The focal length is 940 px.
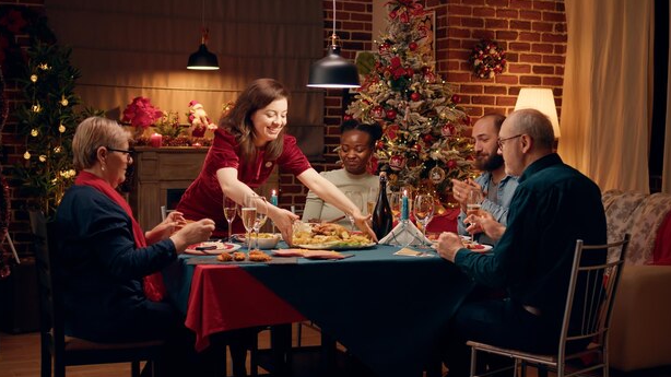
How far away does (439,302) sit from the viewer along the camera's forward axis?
3779 mm

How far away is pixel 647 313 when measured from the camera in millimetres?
5108

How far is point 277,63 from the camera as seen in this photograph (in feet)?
27.6

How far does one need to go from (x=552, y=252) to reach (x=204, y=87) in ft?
17.2

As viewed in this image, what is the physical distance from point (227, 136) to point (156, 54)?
3899mm

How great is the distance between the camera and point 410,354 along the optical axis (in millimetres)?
3732

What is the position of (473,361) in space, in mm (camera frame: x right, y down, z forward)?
(533, 666, 3615)

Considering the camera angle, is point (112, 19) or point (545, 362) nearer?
point (545, 362)

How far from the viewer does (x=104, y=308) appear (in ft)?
11.2

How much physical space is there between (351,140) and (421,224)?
1.38 m

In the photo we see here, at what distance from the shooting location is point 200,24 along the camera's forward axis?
26.6ft

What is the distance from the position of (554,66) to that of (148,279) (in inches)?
187

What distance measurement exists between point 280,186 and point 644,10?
3.53 meters

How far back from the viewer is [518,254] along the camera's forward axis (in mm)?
3357

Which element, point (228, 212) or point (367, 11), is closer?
point (228, 212)

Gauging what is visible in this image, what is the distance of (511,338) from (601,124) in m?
3.68

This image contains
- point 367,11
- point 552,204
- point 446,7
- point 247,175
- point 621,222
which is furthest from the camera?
point 367,11

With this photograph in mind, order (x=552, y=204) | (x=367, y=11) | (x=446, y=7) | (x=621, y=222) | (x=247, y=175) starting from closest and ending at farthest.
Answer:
(x=552, y=204) < (x=247, y=175) < (x=621, y=222) < (x=446, y=7) < (x=367, y=11)

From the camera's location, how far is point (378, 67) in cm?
668

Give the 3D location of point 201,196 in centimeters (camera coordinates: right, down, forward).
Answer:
(-64, 4, 445)

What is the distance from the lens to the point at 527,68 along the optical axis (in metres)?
7.49

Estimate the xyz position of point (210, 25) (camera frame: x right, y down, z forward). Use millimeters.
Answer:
(-1089, -1417, 8165)
